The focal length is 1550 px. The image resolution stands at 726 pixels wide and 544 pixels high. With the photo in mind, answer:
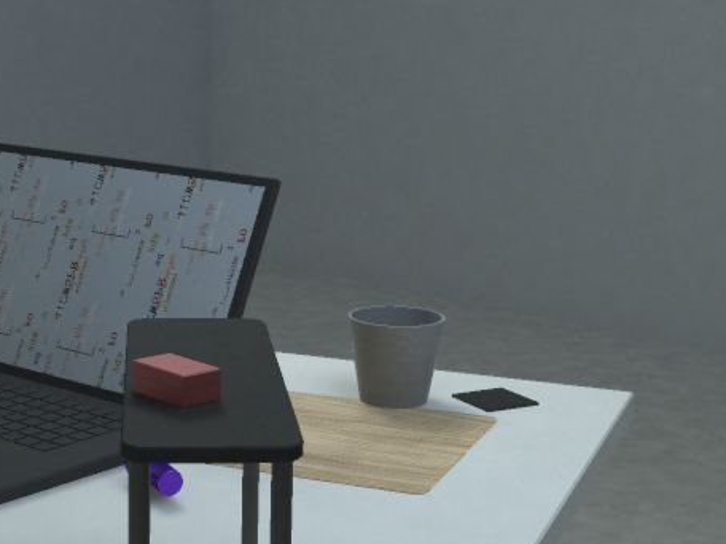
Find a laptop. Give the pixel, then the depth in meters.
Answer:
(48, 323), 1.384 meters

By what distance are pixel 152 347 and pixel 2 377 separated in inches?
21.66

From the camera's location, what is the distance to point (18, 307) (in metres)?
1.41

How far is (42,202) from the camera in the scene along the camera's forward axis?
1.43 meters

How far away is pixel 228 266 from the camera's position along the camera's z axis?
1.29 metres

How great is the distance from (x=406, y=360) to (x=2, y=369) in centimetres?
37.0

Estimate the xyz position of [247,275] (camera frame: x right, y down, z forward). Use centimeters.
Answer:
(-9.5, 0.3, 127.5)

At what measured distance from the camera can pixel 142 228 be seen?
1.35 m

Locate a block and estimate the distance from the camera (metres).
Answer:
(175,380), 0.754 metres

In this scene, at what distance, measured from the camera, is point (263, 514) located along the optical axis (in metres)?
1.09

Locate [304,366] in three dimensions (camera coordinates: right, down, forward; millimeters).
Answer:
(-57, 92, 1511)

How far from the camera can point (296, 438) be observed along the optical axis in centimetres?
71.3

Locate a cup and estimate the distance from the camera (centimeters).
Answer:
[395,353], 135.3 centimeters

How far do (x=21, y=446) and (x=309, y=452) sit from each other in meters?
0.23

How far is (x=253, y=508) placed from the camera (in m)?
0.95

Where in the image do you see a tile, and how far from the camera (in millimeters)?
(495,400), 1403 millimeters

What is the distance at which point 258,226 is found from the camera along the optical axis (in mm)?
1283

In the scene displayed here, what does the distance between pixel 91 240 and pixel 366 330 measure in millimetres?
261
